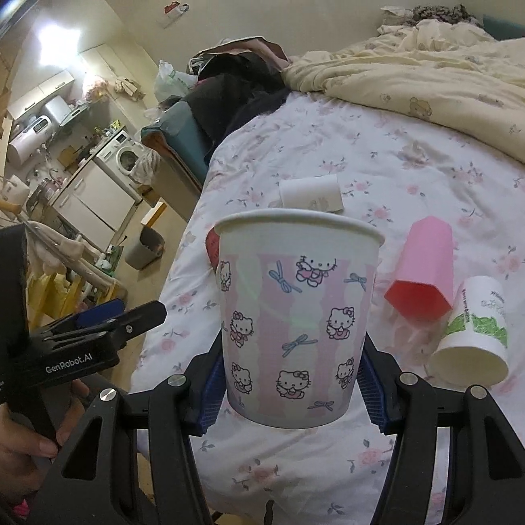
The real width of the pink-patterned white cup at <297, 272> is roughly 54 mm.
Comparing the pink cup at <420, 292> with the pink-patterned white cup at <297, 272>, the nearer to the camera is the pink-patterned white cup.
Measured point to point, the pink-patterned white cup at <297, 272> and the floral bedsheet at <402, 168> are 374 mm apart.
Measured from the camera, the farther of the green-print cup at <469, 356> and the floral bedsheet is the floral bedsheet.
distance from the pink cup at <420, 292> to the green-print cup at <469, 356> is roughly 73 mm
